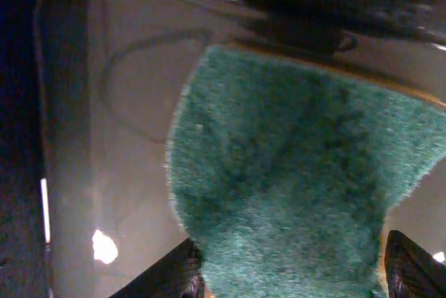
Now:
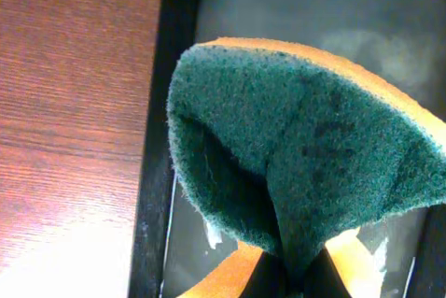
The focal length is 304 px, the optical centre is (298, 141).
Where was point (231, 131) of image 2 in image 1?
moved
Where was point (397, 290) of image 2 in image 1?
out of view
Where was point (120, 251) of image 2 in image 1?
out of view
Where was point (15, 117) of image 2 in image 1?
out of view
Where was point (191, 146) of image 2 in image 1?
moved
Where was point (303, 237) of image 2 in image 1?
moved
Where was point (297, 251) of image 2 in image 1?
on the gripper
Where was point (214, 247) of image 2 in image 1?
out of view
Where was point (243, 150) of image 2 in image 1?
moved
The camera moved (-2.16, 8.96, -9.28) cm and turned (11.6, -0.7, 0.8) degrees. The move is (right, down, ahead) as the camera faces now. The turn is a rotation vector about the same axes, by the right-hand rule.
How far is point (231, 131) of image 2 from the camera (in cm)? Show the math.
In image 1: it moved, so can't triangulate
Depth ~ 7.2 cm
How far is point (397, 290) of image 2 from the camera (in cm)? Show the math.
In image 1: out of view, so can't triangulate
Depth ~ 21.9 cm
